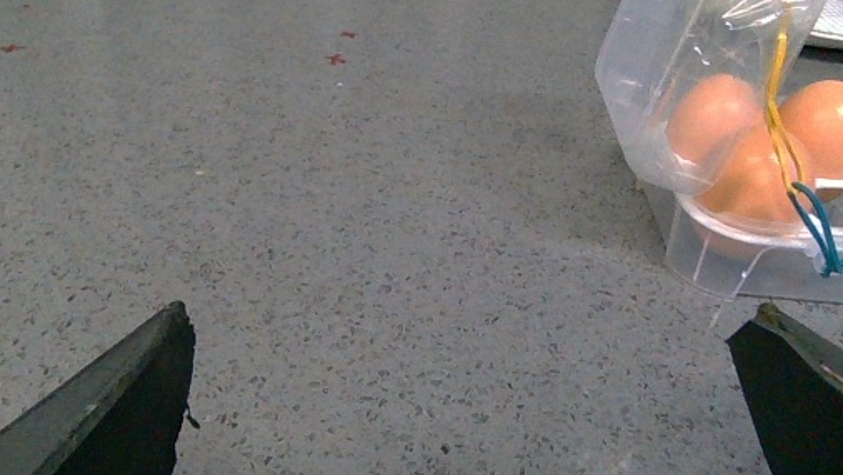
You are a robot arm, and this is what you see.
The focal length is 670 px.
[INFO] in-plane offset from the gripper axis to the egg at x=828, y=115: Right 16.7 centimeters and down 4.1 centimeters
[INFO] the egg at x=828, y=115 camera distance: 27.3 centimeters
